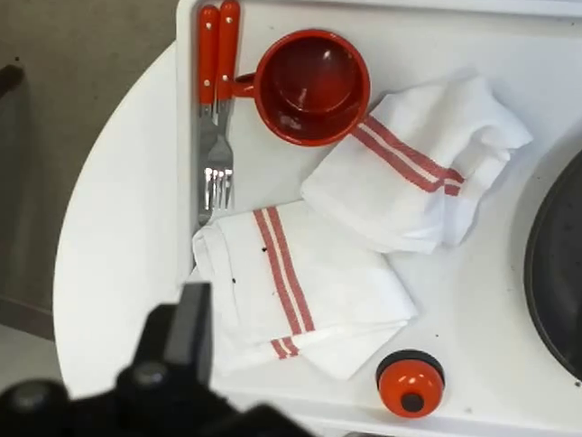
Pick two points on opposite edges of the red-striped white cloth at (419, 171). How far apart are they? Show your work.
Physical span ≈ 15.6 cm
Edge pixels: (358, 233), (494, 97)
Span in the image = sqrt((494 - 358)^2 + (233 - 97)^2) = 192 px
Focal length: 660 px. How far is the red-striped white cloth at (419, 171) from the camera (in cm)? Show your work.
Distance from the camera = focal length * physical span / span in the image = 660 * 15.6 / 192 = 53.6 cm
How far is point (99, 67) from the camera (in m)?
1.443
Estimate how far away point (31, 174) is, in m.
1.582
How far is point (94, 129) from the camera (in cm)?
150.7
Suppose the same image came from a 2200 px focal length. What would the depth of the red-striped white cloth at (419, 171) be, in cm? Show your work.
Distance from the camera = focal length * physical span / span in the image = 2200 * 15.6 / 192 = 178.8 cm
